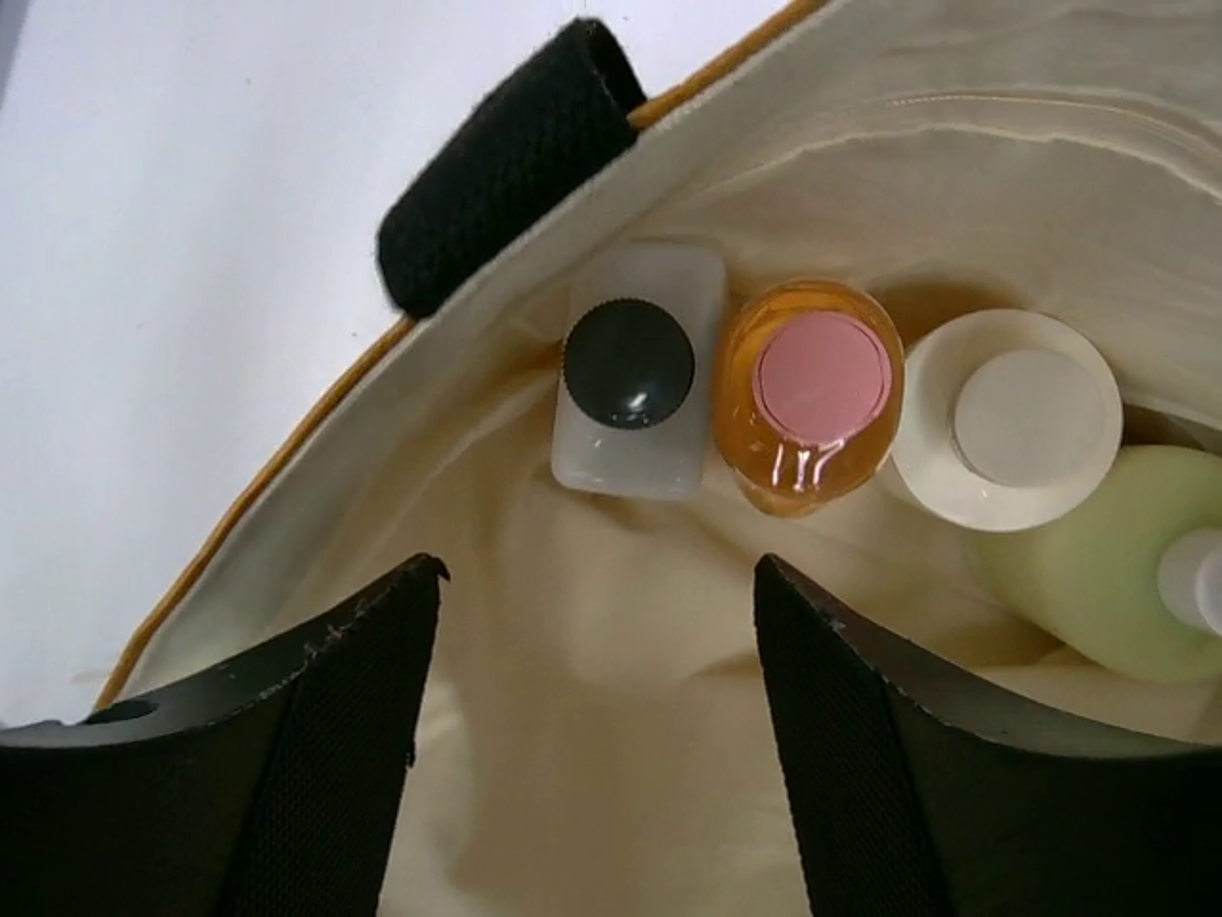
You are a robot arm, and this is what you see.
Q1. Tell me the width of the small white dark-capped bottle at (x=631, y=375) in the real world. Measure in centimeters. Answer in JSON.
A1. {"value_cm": 4.2}

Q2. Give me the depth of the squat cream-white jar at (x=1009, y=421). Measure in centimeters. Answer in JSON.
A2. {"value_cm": 20.6}

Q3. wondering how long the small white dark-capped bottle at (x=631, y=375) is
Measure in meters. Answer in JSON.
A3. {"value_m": 0.073}

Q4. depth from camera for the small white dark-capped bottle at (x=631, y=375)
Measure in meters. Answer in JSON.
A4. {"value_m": 0.204}

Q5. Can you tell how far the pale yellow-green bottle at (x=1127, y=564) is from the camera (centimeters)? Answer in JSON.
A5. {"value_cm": 22.6}

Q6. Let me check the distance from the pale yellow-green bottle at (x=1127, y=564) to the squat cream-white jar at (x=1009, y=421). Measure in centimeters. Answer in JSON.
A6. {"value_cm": 6.6}

